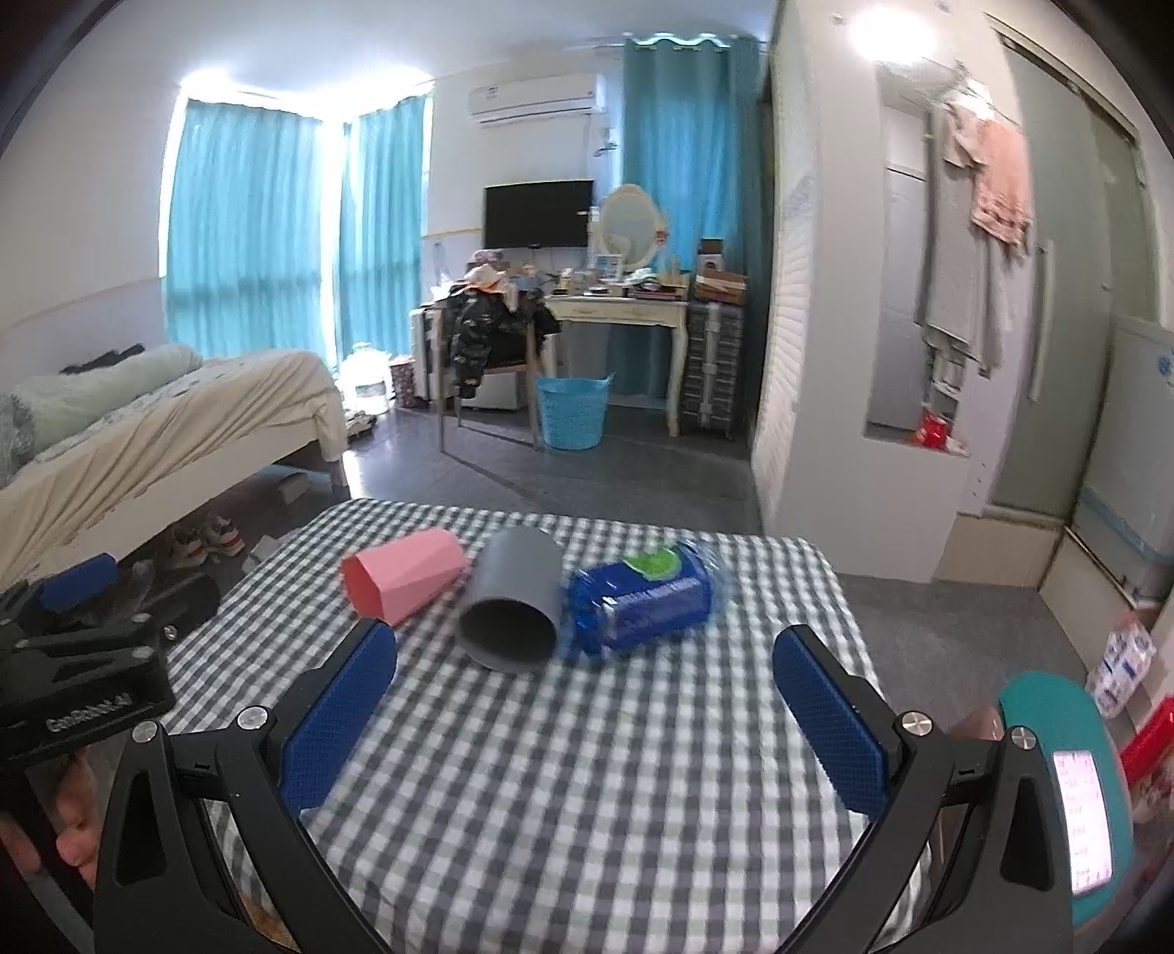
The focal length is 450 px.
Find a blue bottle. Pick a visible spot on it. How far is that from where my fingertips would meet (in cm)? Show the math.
Where the fingertips would meet: at (590, 618), depth ≈ 12.9 cm
Blue bottle: at (625, 604), depth ≈ 28.8 cm
Ahead = object depth − fingertip depth = 28.8 − 12.9 = 15.9 cm
Right of the fingertips ≈ 2.4 cm
Down from the fingertips ≈ 3.6 cm
Distance = √(ahead² + right² + down²) = √(15.9² + 2.4² + 3.6²) = 16.5 cm
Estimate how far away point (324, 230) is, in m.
2.745
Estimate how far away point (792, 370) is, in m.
1.193
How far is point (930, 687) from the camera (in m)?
0.790
